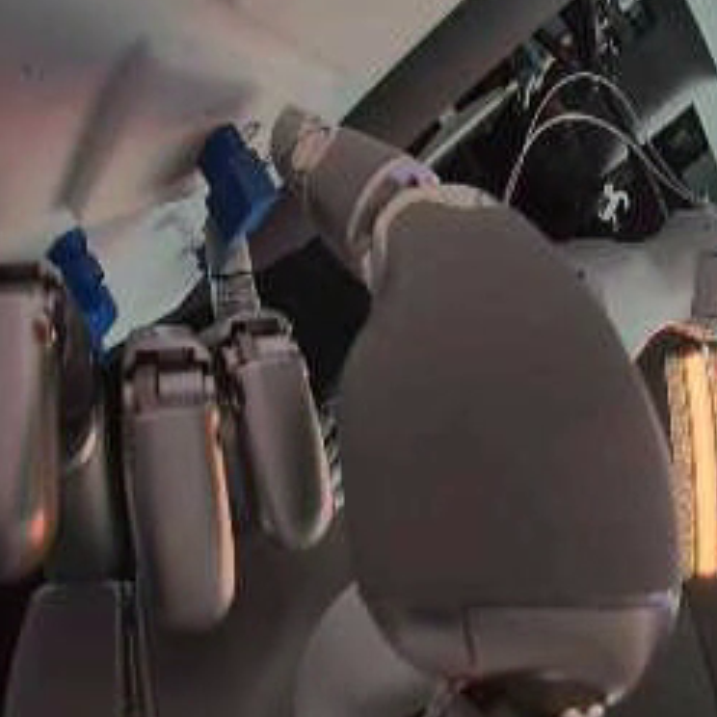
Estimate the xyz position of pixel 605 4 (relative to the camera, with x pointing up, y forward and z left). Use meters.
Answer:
(0.892, 0.908, -0.841)

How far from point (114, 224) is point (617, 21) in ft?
5.087

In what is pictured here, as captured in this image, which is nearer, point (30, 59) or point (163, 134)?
point (30, 59)

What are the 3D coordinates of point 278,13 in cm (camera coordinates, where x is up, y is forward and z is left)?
(6.8, 7.9, 1.9)

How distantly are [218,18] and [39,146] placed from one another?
0.048m

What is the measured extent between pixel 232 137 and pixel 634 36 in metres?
1.530

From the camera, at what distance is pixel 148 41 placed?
0.206ft

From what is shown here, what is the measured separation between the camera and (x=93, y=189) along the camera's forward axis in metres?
0.083

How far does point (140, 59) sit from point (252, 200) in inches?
1.76

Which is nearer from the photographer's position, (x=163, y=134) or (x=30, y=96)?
(x=30, y=96)

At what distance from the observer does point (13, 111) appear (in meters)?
0.049

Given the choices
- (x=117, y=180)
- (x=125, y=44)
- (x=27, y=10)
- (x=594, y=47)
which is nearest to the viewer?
(x=27, y=10)

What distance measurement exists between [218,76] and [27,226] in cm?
6.4

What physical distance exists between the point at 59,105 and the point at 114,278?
0.368ft

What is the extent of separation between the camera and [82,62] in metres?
0.054

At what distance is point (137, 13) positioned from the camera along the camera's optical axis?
0.055 metres

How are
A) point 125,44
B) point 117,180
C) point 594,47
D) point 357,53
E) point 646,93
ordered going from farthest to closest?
point 646,93 > point 594,47 > point 357,53 > point 117,180 > point 125,44

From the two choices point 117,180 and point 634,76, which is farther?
point 634,76

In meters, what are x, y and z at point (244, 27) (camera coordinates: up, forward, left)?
(0.067, 0.080, 0.029)

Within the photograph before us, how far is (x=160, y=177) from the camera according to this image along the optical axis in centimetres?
10.5

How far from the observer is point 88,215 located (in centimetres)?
8.9

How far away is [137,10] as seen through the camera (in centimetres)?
5.4

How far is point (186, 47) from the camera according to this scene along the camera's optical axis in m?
0.071
